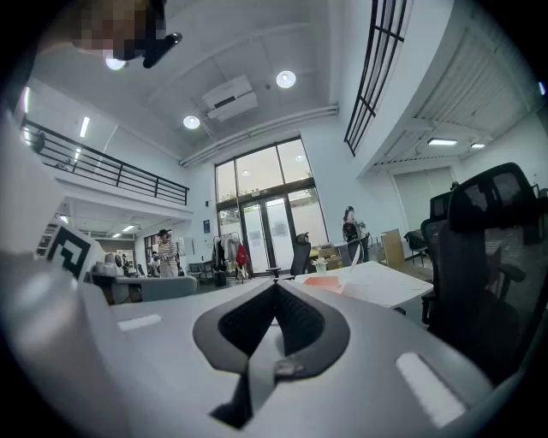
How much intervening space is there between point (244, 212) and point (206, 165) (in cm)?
257.9

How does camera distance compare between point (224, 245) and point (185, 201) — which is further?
point (185, 201)

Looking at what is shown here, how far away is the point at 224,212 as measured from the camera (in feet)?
14.35

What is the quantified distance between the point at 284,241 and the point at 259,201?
60.08 inches

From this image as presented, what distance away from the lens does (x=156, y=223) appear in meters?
4.71

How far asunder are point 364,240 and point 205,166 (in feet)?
18.65

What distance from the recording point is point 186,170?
464.6 centimetres

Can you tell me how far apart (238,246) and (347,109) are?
4.96 meters

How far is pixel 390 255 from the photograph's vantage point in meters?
2.57

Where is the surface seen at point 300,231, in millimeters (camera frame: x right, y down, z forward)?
(727, 417, 3714)

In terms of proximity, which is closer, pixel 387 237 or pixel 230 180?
pixel 387 237

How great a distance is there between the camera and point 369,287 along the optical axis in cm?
53.5

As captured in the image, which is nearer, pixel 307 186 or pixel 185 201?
pixel 307 186

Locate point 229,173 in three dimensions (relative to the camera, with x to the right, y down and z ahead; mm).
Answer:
(-1779, -1665, 4583)

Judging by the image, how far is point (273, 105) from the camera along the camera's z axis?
11.780ft

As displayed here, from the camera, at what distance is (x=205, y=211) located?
4.26 m

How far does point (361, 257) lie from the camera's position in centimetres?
208.7

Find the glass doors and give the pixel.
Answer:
[279,229]
